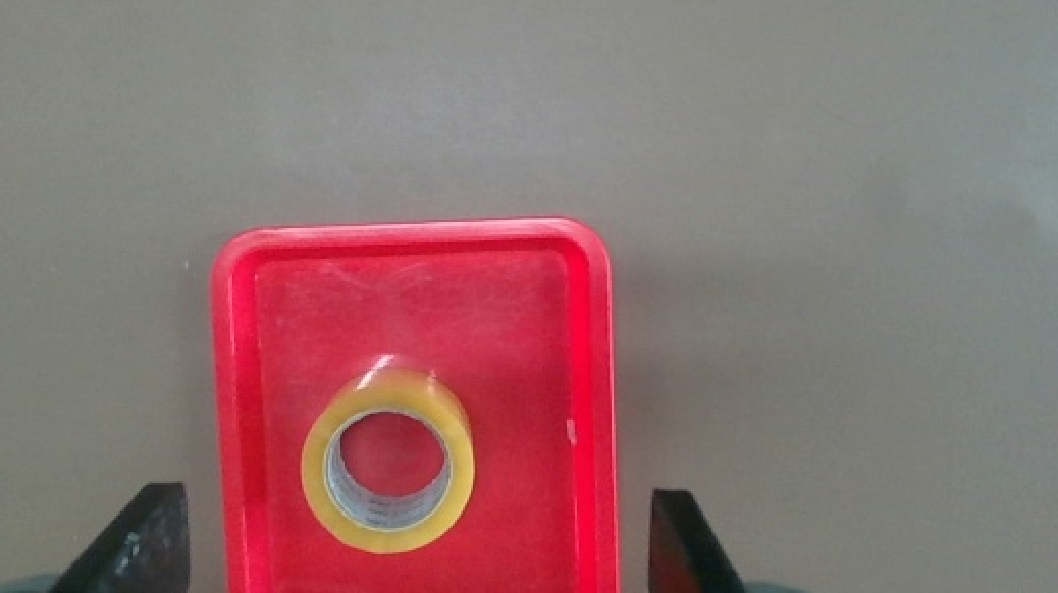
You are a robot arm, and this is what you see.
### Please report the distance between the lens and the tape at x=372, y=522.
518 millimetres

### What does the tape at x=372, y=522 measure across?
117 millimetres

